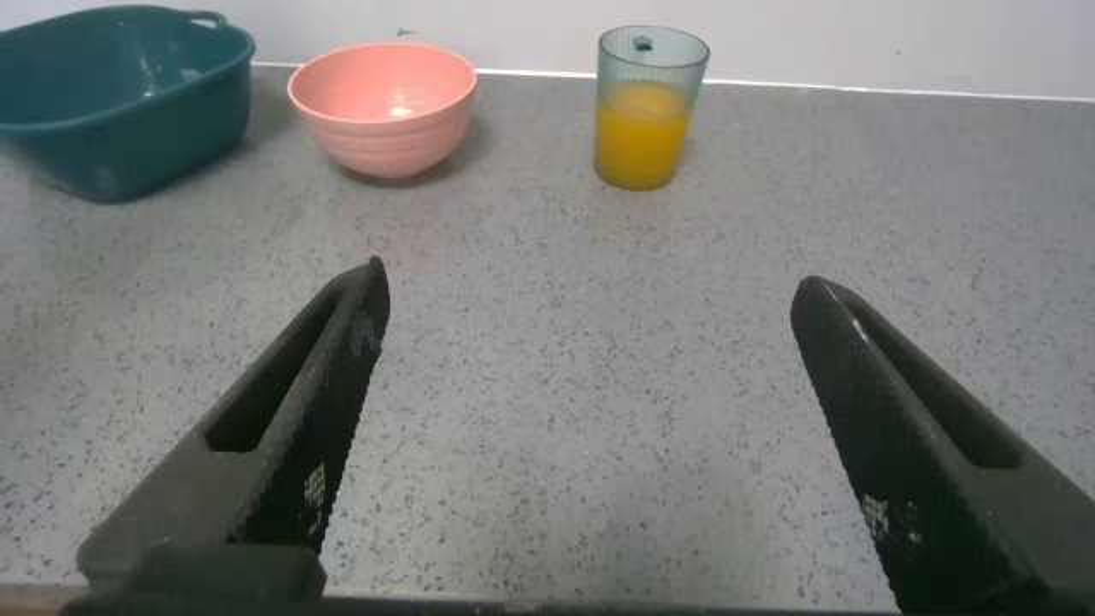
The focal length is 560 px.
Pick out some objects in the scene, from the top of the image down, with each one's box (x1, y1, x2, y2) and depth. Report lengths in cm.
1. teal plastic basin: [0, 7, 255, 202]; 53.0 cm
2. glass of orange juice: [594, 26, 710, 190]; 39.9 cm
3. pink bowl: [287, 43, 476, 178]; 51.2 cm

